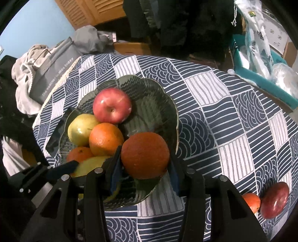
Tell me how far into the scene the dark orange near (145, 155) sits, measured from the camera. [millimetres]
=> 88 millimetres, roughly.
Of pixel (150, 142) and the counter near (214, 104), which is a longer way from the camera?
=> It's the counter near (214, 104).
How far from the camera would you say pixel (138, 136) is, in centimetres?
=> 10.2 centimetres.
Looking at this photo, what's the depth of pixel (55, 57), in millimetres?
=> Looks like 345 millimetres.
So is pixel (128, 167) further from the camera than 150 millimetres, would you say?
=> No
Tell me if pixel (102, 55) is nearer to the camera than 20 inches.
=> Yes
